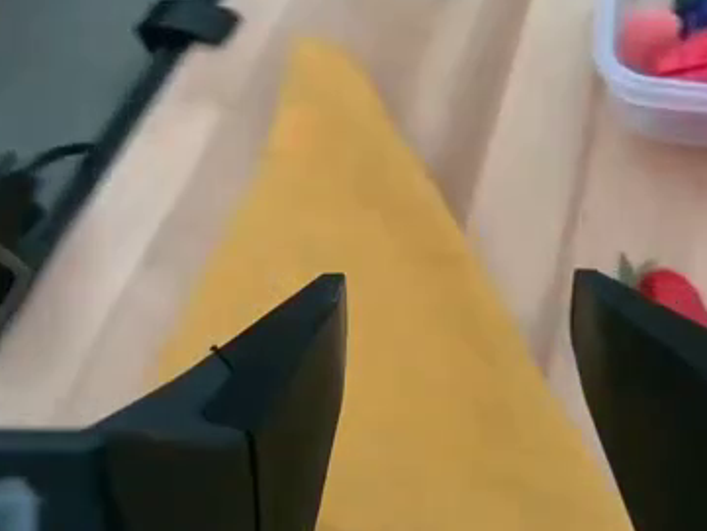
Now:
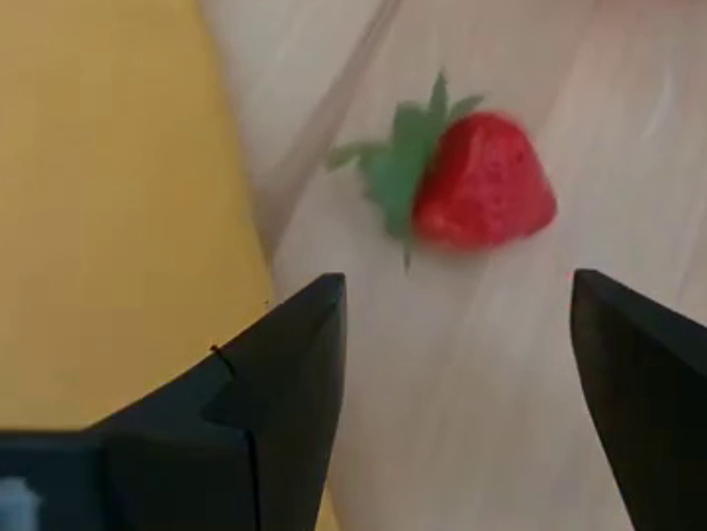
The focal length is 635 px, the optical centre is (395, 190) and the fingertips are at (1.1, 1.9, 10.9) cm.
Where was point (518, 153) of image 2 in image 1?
[684, 290]
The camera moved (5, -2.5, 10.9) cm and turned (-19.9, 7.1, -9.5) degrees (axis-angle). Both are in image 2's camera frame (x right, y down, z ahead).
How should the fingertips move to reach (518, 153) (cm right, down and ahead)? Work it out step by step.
Match in image 1: (684, 290)
Lens distortion: small
Corrected for the turn = (684, 290) rotated by (19.9, -7.1, 9.5) degrees = (591, 107)
Disparity in x = 591 − 518 = 73 px
Pixels from centre = 591 − 395 = 196 px
Depth = (focal length × move right − pixels from centre × move ahead) / disparity = (635 × 5 − 196 × 10.9) / 73 = (3175 − 2136.4) / 73 = 1038.6 / 73 = 14.2 cm
Right of the camera = (x − centre x) × depth / focal length = (518 − 395) × 14.2 / 635 = 2.8 cm
Down from the camera = (y − centre y) × depth / focal length = (153 − 190) × 14.2 / 635 = -0.8 cm
Offset = (right, down, depth) − fingertips = (2.8, -0.8, 14.2) − (1.1, 1.9, 10.9) = (1.7, -2.7, 3.3) cm
Between the fingers? no
